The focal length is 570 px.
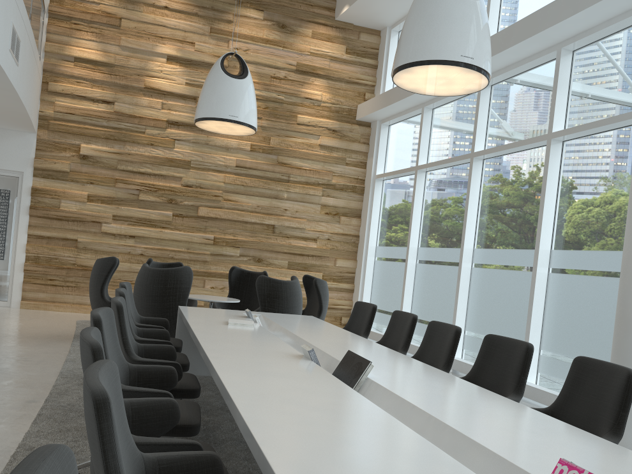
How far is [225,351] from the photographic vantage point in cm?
349

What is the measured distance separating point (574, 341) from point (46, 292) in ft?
28.1

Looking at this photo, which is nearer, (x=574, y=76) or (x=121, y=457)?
(x=121, y=457)

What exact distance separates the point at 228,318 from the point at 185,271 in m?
1.48

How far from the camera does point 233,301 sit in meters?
7.75

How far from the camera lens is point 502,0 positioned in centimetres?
852

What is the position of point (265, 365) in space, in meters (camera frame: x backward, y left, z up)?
(-3.18, 0.29, -0.73)

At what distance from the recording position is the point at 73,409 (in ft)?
14.2

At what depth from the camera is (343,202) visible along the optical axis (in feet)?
37.6

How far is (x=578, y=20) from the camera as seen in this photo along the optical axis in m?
6.39

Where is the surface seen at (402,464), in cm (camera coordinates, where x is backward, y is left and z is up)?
(-176, -28, -72)

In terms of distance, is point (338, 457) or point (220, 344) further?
point (220, 344)

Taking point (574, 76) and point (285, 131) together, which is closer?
point (574, 76)

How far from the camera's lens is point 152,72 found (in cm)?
1057

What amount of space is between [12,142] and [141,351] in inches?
298

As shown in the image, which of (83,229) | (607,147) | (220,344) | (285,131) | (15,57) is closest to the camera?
(220,344)

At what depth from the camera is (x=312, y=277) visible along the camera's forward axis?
8.59 m

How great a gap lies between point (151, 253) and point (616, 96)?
779 cm

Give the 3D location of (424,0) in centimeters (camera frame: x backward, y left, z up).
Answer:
(-499, -93, 202)

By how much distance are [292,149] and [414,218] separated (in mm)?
2889

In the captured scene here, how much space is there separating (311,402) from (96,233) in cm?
880

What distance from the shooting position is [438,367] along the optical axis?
4.35m

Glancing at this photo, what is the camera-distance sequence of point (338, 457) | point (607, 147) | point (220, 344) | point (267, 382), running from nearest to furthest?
point (338, 457)
point (267, 382)
point (220, 344)
point (607, 147)
